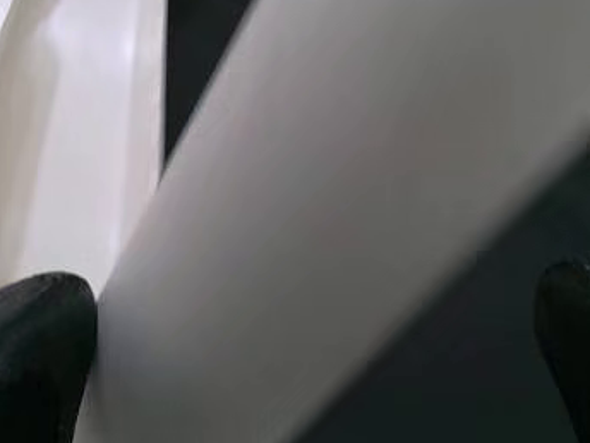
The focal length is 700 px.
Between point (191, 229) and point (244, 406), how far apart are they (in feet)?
0.08

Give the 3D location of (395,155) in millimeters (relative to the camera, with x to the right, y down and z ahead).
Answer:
(9, -6, 65)

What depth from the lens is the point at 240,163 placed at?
0.241 feet

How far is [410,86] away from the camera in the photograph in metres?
0.06

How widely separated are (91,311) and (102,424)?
1.6 cm

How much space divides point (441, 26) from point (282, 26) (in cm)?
1.8

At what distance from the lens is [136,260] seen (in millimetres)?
88

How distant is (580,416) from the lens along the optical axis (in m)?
0.09

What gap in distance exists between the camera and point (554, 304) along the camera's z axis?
95 millimetres

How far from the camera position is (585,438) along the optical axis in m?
0.09

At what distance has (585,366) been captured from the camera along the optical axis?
0.09m

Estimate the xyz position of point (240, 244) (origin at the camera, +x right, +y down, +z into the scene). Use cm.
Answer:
(-0.6, 0.3, 7.5)

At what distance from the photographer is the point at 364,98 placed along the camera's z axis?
6.4 cm

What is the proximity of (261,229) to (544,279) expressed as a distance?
4.8 centimetres

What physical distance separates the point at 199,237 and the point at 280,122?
0.02 meters

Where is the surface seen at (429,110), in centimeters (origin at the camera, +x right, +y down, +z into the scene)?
(1.2, -1.0, 6.2)

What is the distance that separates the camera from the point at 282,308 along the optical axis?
0.253 ft

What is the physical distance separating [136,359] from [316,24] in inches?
1.87
